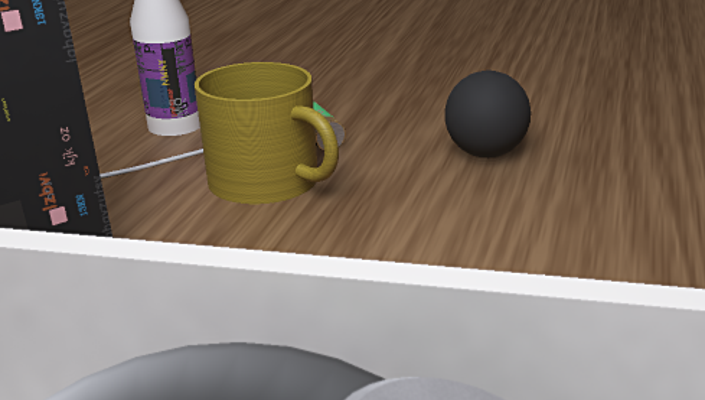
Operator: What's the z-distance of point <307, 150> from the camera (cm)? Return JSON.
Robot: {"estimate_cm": 62.4}
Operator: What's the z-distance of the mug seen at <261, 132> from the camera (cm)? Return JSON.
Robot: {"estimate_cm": 59.5}
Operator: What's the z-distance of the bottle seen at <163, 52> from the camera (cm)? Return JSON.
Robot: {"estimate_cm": 70.5}
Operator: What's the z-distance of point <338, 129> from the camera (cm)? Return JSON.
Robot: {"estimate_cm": 69.2}
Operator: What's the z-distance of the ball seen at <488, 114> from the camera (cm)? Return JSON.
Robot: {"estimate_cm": 63.5}
